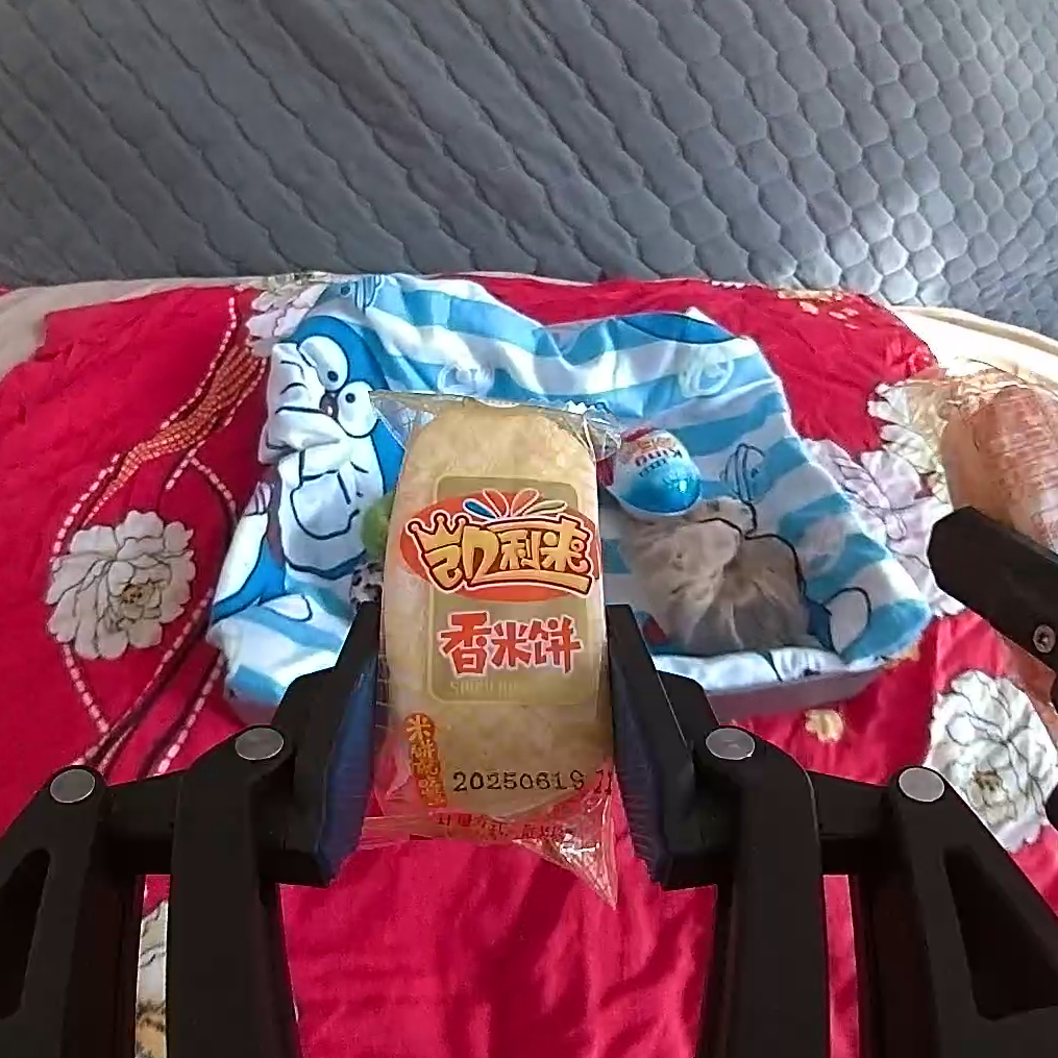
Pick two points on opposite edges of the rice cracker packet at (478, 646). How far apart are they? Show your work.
Real size ≈ 3.7 cm
Edges: (384, 646), (605, 648)
Apparent size = √((605 - 384)² + (648 - 646)²) = 221 px
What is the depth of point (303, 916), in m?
0.20
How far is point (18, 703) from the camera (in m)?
0.23
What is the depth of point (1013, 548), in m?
0.09
